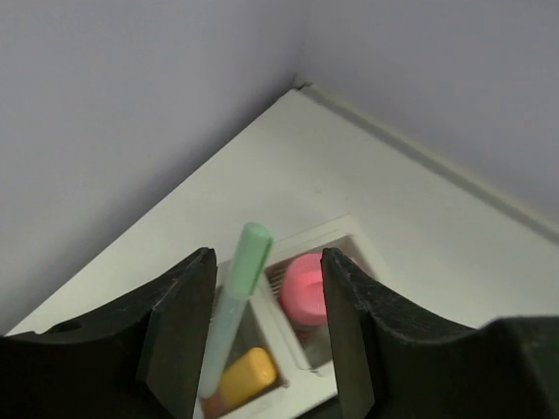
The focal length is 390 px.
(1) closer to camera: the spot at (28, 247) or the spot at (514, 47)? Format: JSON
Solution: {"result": "spot at (28, 247)"}
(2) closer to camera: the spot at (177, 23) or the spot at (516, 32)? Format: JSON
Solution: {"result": "spot at (177, 23)"}
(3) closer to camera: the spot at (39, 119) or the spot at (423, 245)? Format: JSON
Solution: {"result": "spot at (39, 119)"}
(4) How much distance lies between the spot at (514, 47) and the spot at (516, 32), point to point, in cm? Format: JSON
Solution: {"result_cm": 1.6}
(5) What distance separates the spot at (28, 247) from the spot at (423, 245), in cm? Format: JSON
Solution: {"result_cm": 41.1}
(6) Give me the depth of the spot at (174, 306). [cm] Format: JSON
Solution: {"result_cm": 9.4}
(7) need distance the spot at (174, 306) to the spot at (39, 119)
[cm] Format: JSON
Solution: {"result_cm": 25.7}
